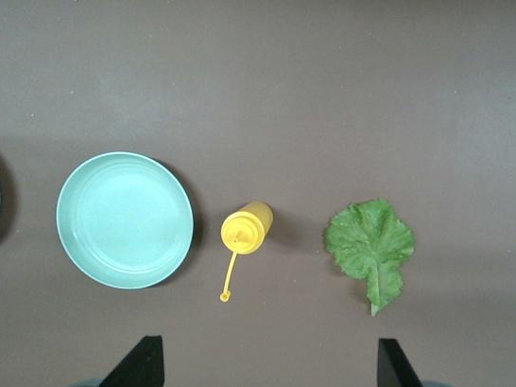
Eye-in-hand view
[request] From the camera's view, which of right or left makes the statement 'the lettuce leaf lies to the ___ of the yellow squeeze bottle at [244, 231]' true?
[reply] Right.
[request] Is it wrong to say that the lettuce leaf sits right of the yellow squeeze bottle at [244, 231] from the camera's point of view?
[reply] No.
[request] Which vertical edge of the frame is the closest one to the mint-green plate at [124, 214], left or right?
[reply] Left.
